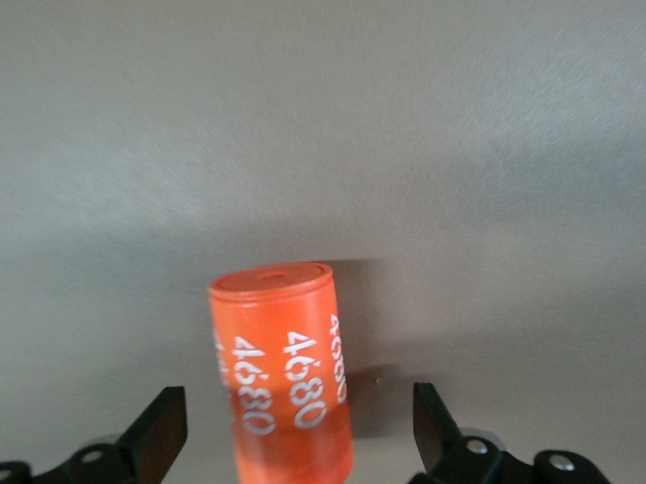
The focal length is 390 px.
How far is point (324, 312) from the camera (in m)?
0.14
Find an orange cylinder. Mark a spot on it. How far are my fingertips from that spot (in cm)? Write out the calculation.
Where the fingertips would meet: pixel (301, 394), depth ≈ 16.4 cm
Orange cylinder: pixel (277, 332), depth ≈ 12.8 cm
Ahead = object depth − fingertip depth = 12.8 − 16.4 = -3.6 cm
Right of the fingertips ≈ -0.6 cm
Down from the fingertips ≈ -3.4 cm
Total distance = √(ahead² + right² + down²) = √((-3.6)² + (-0.6)² + (-3.4)²) = 5.0 cm
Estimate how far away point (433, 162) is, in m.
0.15
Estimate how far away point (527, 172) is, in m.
0.15
